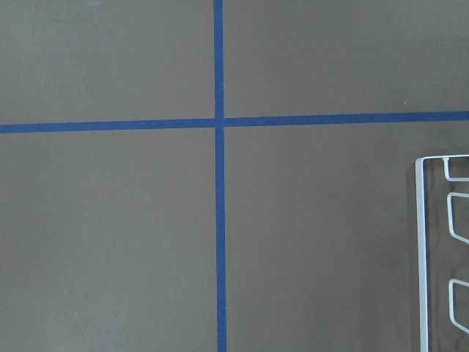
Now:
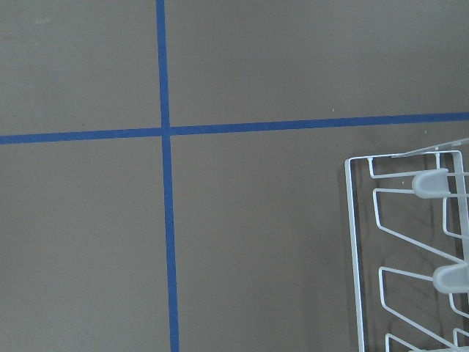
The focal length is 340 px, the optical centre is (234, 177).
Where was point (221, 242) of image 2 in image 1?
[275, 242]
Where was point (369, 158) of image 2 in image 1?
[445, 158]
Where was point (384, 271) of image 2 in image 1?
[455, 284]
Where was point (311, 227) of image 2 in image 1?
[374, 232]
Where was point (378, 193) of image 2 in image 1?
[453, 197]
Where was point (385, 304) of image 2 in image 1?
[455, 320]
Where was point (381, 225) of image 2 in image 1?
[455, 233]
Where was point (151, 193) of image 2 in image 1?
[202, 188]
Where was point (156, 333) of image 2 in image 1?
[203, 333]
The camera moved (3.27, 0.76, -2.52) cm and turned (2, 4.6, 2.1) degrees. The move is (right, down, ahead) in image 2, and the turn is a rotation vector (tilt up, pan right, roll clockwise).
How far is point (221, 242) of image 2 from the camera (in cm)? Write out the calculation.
Match in image 1: (275, 242)
Lens distortion: small
With the camera's turn undone = (275, 242) rotated by (-2, -4.6, -2.1) degrees = (250, 253)
Disparity in x = 250 − 221 = 29 px
Pixels from centre = 250 − 234 = 16 px
Depth = (focal length × move right − pixels from centre × move ahead) ÷ disparity = (340 × 3.27 − 16 × (-2.52)) ÷ 29 = (1111.8 − (-40.32)) ÷ 29 = 1152.12 ÷ 29 = 39.7 cm
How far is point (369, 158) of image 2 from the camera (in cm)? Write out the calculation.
Match in image 1: (445, 158)
Lens distortion: small
With the camera's turn undone = (445, 158) rotated by (-2, -4.6, -2.1) degrees = (408, 164)
Disparity in x = 408 − 369 = 39 px
Pixels from centre = 408 − 234 = 174 px
Depth = (focal length × move right − pixels from centre × move ahead) ÷ disparity = (340 × 3.27 − 174 × (-2.52)) ÷ 39 = (1111.8 − (-438.48)) ÷ 39 = 1550.28 ÷ 39 = 39.8 cm
